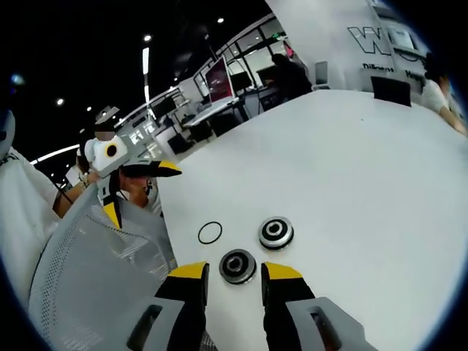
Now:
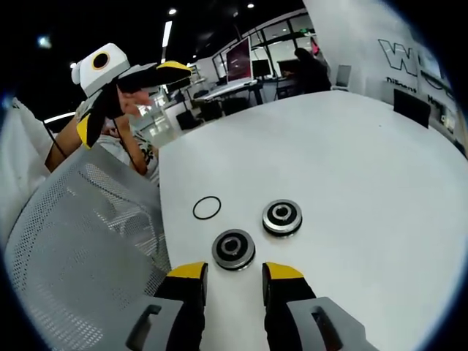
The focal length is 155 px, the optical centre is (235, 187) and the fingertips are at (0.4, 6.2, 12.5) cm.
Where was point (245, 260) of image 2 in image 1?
[247, 274]
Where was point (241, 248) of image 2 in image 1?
[243, 265]
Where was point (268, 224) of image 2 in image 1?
[264, 240]
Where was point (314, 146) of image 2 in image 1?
[300, 157]
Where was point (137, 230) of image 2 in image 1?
[147, 258]
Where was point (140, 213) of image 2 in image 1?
[148, 243]
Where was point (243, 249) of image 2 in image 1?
[245, 265]
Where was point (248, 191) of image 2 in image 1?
[244, 213]
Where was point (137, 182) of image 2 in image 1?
[140, 215]
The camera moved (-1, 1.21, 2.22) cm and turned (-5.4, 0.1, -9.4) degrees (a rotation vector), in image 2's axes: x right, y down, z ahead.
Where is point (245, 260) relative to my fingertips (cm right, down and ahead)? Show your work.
Same point in image 1: (247, 274)
Lens distortion: too large to triangulate
Estimated depth ≈ 12.8 cm
Right of the camera ≈ 0.9 cm
Down from the camera ≈ 6.6 cm
From the fingertips = (right, down, depth) − fingertips = (0.9, 6.6, 12.8) − (0.4, 6.2, 12.5) = (0.5, 0.4, 0.3) cm
Between the fingers? yes
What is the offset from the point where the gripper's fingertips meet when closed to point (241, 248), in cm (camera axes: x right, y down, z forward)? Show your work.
Same point in image 1: (243, 265)
Lens distortion: too large to triangulate
Estimated depth ≈ 13.5 cm
Right of the camera ≈ 0.6 cm
Down from the camera ≈ 5.7 cm
From the fingertips = (right, down, depth) − fingertips = (0.6, 5.7, 13.5) − (0.4, 6.2, 12.5) = (0.2, -0.5, 1.0) cm
Between the fingers? maybe
